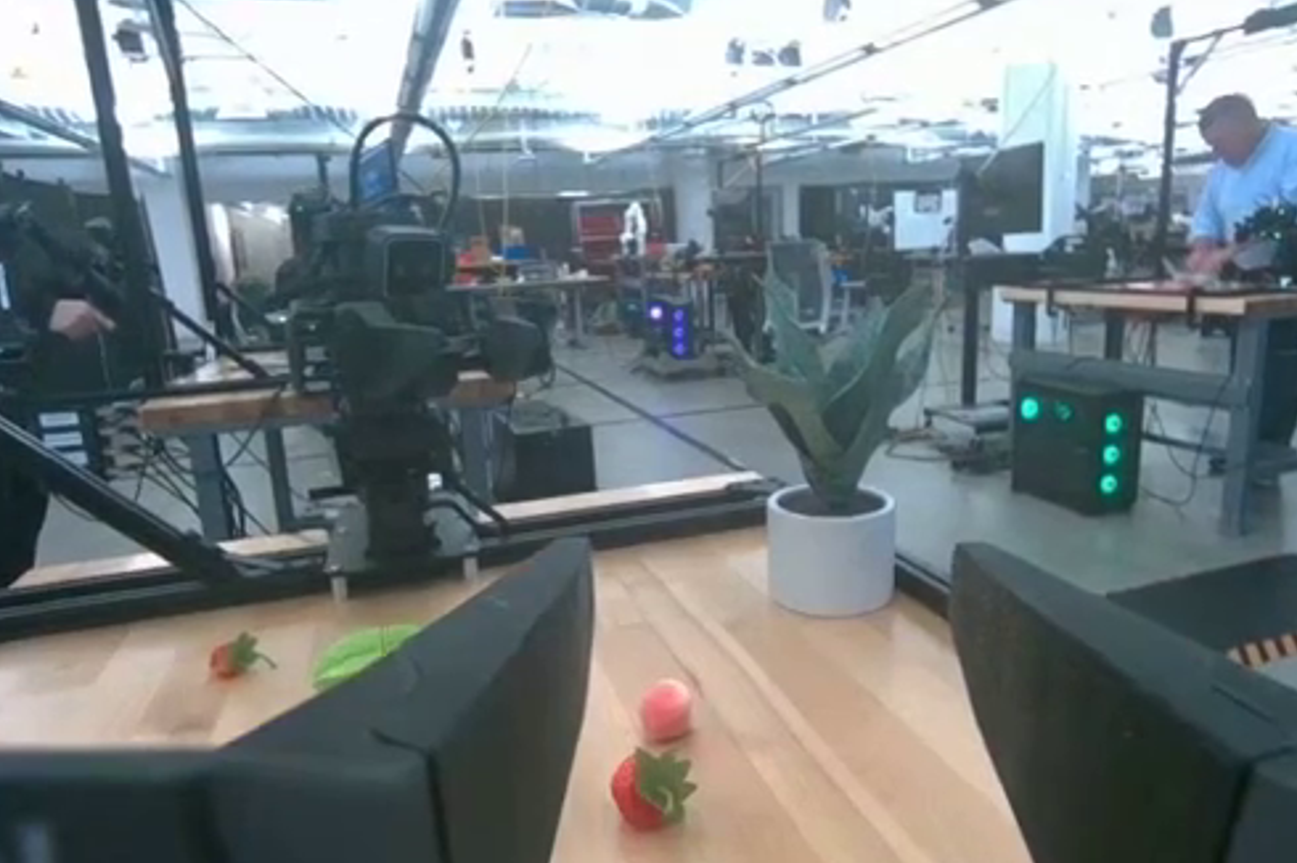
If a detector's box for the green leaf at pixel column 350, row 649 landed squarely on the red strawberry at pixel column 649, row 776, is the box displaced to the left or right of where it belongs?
right
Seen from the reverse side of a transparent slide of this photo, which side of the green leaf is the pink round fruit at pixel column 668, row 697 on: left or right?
left
